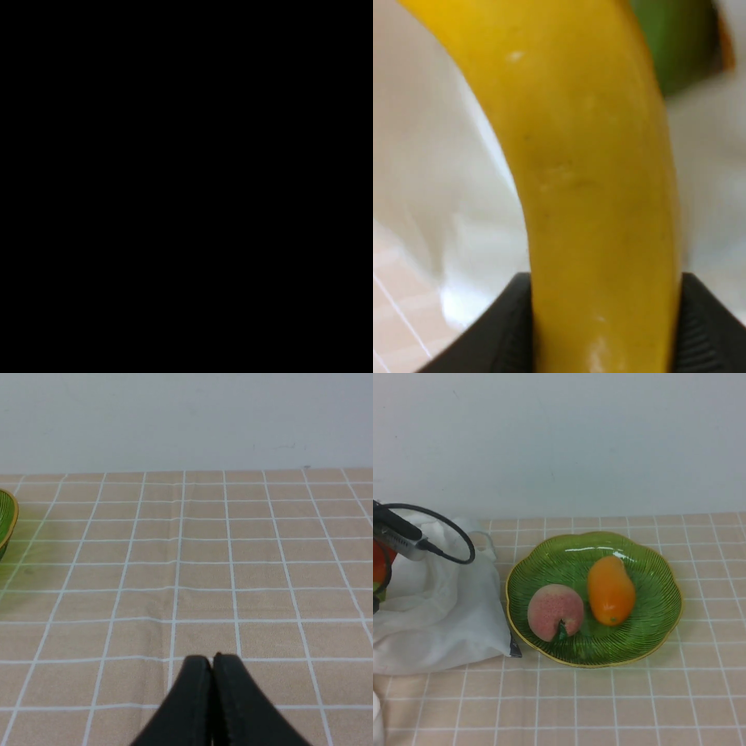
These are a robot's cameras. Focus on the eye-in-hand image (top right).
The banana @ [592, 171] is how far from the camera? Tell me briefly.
0.079 m or so.
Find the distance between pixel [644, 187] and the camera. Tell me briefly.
Depth: 0.080 m.
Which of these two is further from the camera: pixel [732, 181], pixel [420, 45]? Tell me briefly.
Pixel [420, 45], I'd say.
